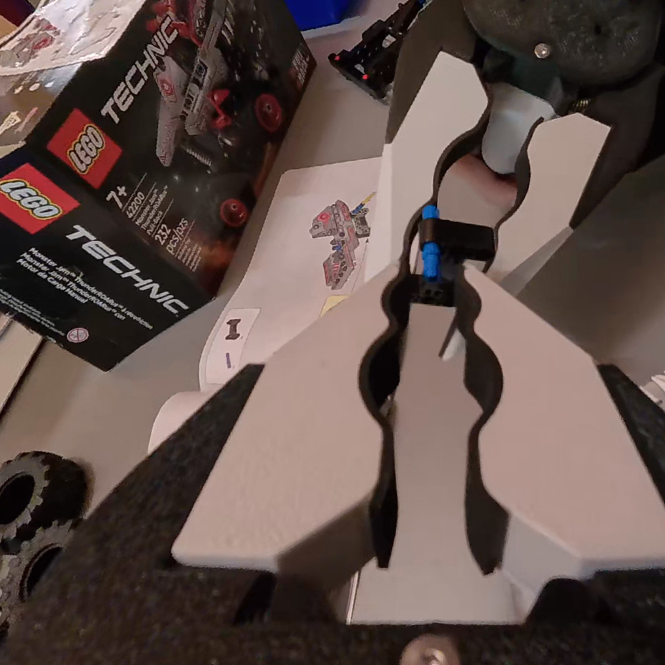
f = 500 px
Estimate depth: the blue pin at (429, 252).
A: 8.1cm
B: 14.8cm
B

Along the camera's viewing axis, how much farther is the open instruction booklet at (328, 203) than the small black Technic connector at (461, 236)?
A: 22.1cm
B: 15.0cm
A

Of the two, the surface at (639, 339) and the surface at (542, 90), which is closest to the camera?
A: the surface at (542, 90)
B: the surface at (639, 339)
A

